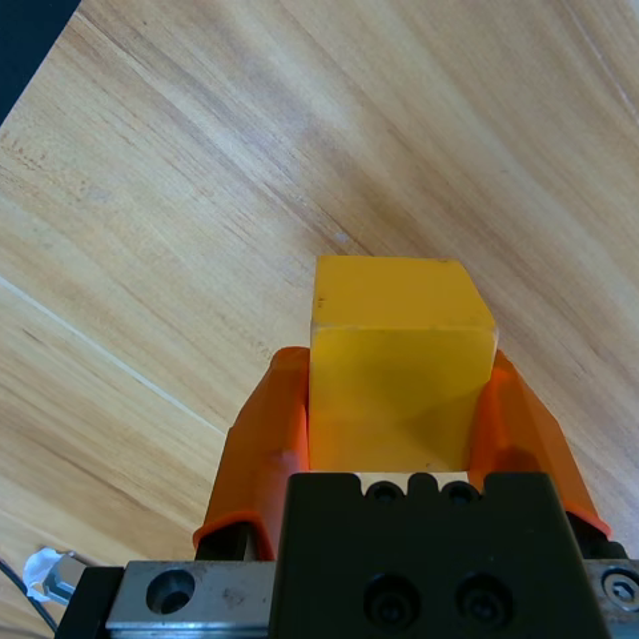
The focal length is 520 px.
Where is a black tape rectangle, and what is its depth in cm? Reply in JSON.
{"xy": [9, 39], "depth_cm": 15.7}
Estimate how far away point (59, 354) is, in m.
0.208
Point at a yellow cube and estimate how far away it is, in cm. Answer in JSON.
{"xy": [404, 333], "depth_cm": 11.3}
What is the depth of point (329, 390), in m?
0.119
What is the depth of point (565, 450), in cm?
10.4
